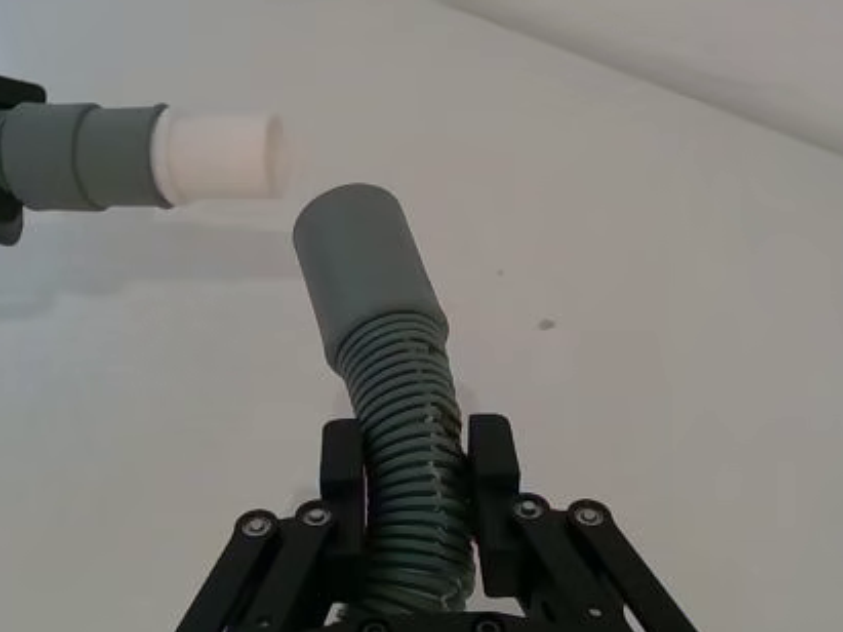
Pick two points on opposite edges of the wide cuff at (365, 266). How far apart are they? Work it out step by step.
Physical size ≈ 2.6 cm
Opposite edges: (305, 285), (417, 251)
Apparent size = sqrt((417 - 305)^2 + (285 - 251)^2) = 117 px
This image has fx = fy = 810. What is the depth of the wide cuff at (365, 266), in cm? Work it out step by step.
Distance = focal length * physical size / apparent size = 810 * 2.6 / 117 = 18.0 cm
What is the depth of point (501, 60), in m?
0.353
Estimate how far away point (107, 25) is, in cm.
37.5
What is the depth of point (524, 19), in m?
0.381
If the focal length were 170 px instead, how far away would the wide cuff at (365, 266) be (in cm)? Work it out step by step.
Distance = focal length * physical size / apparent size = 170 * 2.6 / 117 = 3.8 cm
